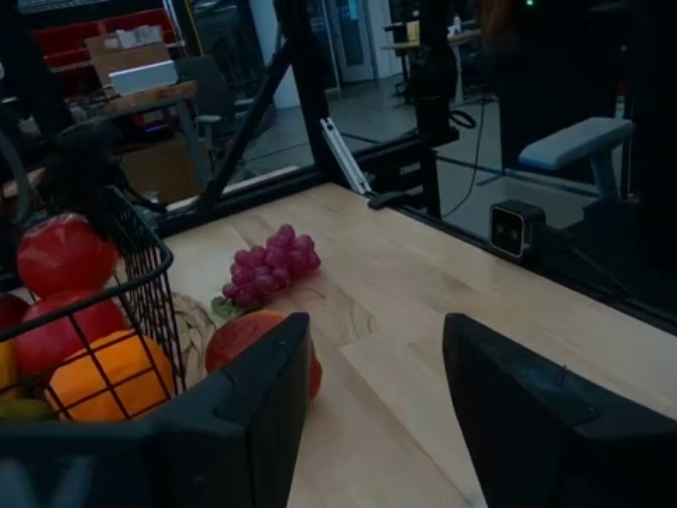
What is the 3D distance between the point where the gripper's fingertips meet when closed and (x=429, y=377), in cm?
26.1

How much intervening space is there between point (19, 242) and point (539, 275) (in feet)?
1.551

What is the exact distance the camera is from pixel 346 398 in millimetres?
347

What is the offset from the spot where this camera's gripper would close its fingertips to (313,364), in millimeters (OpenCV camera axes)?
(-29, 58, 215)

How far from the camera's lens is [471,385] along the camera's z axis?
89mm

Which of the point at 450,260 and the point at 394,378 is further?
the point at 450,260

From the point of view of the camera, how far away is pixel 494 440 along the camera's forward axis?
3.16 inches

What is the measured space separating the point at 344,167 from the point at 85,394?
1.807 ft

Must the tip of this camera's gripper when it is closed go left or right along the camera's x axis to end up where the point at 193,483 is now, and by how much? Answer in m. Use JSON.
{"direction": "left", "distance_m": 0.024}

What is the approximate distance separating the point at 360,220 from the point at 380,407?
0.340 m

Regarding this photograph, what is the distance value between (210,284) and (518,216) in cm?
35.5

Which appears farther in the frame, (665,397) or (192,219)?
(192,219)

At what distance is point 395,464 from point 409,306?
168mm

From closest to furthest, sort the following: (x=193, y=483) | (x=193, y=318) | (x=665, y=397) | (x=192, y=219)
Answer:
(x=193, y=483) → (x=665, y=397) → (x=193, y=318) → (x=192, y=219)

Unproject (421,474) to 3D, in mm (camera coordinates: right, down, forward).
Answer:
(50, 134, 274)

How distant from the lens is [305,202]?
0.757 m

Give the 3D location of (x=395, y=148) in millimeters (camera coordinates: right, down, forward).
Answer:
(105, -193, 839)

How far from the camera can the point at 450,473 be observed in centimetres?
27.1

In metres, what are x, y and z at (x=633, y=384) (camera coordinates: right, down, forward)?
(0.199, 0.088, 0.302)

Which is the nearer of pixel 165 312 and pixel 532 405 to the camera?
pixel 532 405

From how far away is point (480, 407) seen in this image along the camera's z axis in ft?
0.281

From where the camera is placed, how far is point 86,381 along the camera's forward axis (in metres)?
0.297

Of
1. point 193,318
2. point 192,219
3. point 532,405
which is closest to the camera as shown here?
point 532,405

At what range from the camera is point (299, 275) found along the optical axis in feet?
1.637

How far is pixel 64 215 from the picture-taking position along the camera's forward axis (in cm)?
40.6

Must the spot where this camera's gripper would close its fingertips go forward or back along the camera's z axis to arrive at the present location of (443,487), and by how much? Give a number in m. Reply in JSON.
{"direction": "forward", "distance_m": 0.154}
